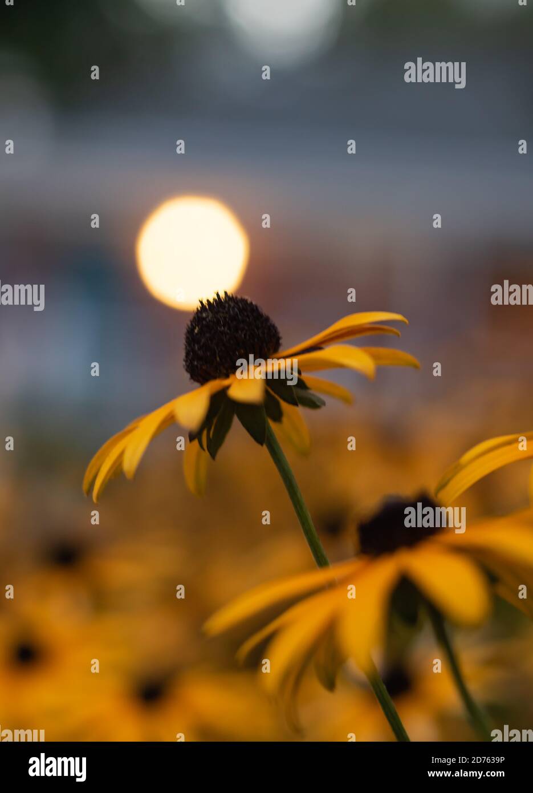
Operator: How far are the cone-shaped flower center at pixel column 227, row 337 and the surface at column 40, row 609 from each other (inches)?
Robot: 6
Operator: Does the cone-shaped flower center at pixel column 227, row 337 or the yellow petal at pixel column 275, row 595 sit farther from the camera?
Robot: cone-shaped flower center
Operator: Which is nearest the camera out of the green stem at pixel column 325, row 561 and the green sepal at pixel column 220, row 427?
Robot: green stem
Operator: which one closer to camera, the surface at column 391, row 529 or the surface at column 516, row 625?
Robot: surface at column 391, row 529
